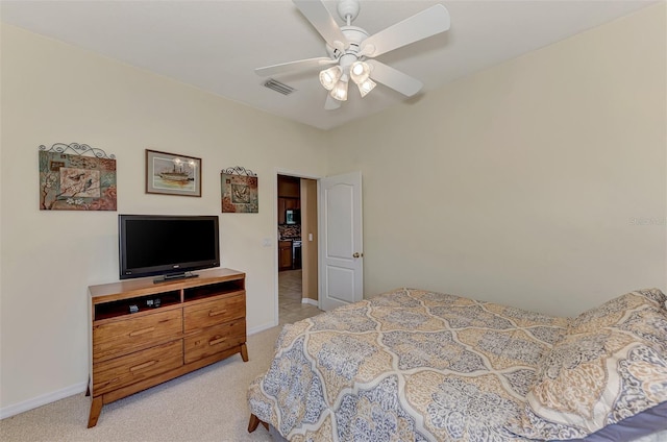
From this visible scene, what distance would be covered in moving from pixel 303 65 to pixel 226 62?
3.47 feet

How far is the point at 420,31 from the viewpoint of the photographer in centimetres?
150

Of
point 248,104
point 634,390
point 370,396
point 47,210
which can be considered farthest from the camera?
point 248,104

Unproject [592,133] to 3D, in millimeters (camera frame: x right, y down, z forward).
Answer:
(1961, -659, 2137)

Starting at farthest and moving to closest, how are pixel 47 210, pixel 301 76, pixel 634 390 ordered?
pixel 301 76, pixel 47 210, pixel 634 390

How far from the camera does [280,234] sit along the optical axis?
25.8 feet

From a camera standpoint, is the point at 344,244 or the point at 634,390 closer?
the point at 634,390

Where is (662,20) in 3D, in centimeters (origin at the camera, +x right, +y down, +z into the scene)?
(218, -133, 187)

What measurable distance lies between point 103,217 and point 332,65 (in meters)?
2.28

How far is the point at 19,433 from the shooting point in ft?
5.97

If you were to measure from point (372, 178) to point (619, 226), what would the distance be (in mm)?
2332

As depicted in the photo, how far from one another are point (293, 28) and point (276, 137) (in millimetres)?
1735

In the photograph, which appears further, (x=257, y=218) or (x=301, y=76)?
(x=257, y=218)

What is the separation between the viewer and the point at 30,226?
2094 mm

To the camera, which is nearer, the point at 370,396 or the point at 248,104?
the point at 370,396

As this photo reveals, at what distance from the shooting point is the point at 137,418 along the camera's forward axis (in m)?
1.95

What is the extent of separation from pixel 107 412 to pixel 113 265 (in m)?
1.12

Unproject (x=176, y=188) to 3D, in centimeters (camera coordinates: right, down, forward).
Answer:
(-157, -33, 282)

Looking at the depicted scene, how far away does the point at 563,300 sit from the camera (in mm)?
2281

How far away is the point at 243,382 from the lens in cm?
240

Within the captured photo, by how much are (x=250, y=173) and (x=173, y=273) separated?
142 centimetres

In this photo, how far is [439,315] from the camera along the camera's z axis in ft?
6.50

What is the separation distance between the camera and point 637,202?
1.97 metres
